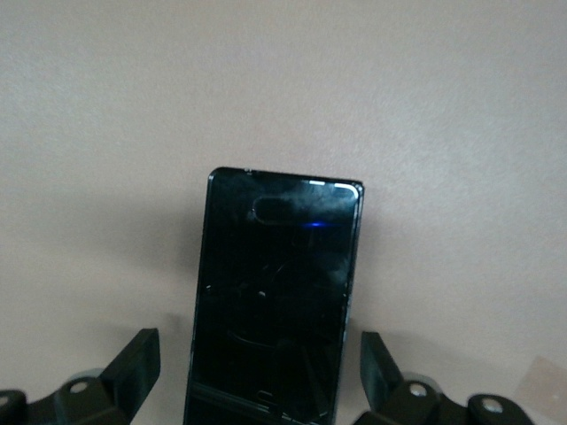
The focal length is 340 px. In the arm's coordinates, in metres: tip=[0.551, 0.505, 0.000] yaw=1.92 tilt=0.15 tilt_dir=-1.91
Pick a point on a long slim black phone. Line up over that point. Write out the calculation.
Long slim black phone: at (275, 292)
Going straight down, the gripper lands at: (263, 338)
Error right in the image ≈ 0.009 m
Error up in the image ≈ 0.028 m
Image right, in the arm's axes = (cos(yaw), sin(yaw)) = (cos(1.92), sin(1.92)) = (-0.342, 0.940)
Image up, in the arm's axes = (-sin(yaw), cos(yaw)) = (-0.940, -0.342)
Move = error right × image right + error up × image up = 0.009 × (-0.342, 0.940) + 0.028 × (-0.940, -0.342) = (-0.029, -0.001) m
Goal = tip + move = (0.551, 0.505) + (-0.029, -0.001) = (0.522, 0.504) m
Distance to move = √((-0.029)² + (-0.001)²) = 0.029 m
Lined up to begin with (within 0.02 m)? 0.029 ≥ 0.02, so no
